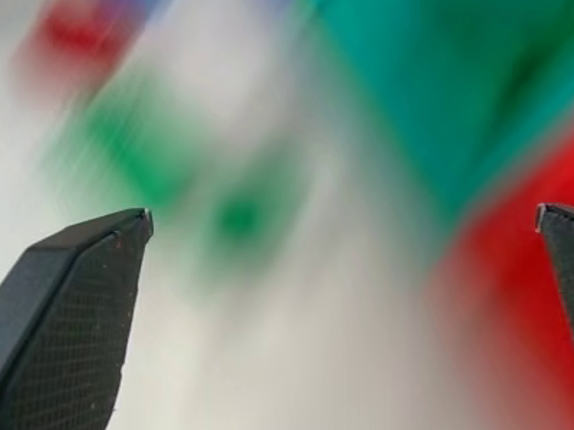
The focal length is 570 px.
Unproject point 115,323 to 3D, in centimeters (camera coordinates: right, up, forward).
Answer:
(-2.5, -1.6, 8.7)

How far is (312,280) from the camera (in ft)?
0.614

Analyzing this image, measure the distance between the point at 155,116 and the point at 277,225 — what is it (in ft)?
0.240

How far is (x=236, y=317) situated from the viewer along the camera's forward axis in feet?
0.599

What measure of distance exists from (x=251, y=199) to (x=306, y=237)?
0.025 meters

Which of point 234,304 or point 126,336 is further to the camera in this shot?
point 234,304

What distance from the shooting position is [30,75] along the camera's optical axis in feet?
0.827

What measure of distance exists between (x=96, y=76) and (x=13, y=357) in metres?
0.209

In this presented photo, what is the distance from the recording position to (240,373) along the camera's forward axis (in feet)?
0.565

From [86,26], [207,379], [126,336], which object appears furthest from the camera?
[86,26]

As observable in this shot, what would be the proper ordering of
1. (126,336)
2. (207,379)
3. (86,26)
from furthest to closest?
(86,26), (207,379), (126,336)

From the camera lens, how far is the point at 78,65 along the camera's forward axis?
0.829 ft

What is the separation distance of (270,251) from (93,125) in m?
0.094

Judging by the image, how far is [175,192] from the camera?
0.681 ft

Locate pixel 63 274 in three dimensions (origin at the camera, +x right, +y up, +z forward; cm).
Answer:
(-2.7, -0.7, 7.1)

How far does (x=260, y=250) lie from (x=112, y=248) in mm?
111

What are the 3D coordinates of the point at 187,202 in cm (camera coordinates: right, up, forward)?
(-3.5, 0.5, 20.5)

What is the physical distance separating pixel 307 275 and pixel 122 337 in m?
0.103

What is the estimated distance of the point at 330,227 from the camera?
0.645ft

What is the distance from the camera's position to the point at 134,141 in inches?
8.80

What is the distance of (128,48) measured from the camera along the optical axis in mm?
256

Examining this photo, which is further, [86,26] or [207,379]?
[86,26]

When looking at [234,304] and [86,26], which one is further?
[86,26]
